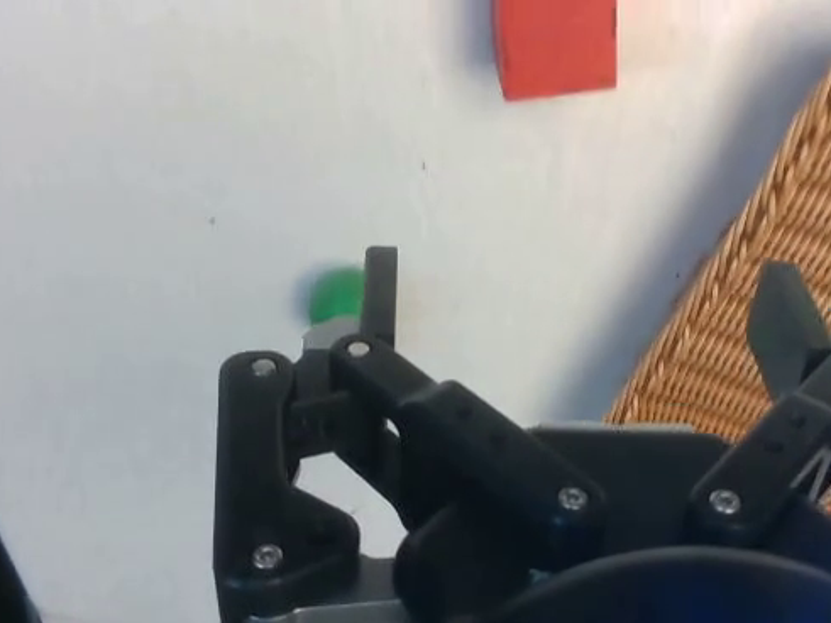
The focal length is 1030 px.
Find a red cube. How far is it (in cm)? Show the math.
Pixel: (555, 43)
Edge pixels: (496, 49), (616, 49)
Apparent span = 616 - 496 = 120 px
Actual span ~ 5.1 cm
Distance = focal length * actual span / apparent span = 1030 * 5.1 / 120 = 43.8 cm
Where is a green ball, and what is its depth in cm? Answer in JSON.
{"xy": [337, 292], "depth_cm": 53.2}
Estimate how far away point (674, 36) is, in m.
0.49
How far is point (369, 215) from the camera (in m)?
0.54
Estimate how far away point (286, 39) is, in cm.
48.1
